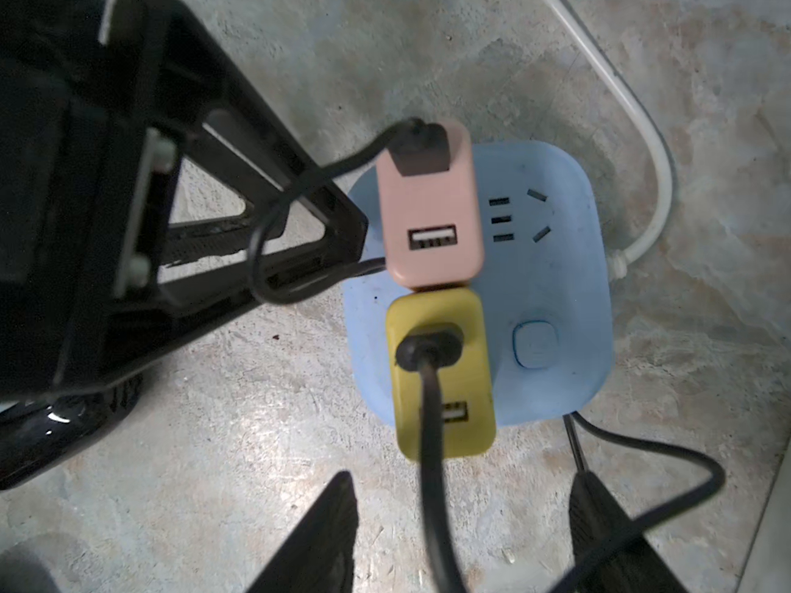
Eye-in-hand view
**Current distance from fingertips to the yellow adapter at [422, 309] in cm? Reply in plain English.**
About 4.2 centimeters straight-line.

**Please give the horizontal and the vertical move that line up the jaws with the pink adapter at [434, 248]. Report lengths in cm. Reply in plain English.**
You'd go 0.6 centimeters to the left and 4.5 centimeters up.

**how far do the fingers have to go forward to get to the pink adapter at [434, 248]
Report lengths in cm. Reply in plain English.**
3.1 centimeters from the fingertips.

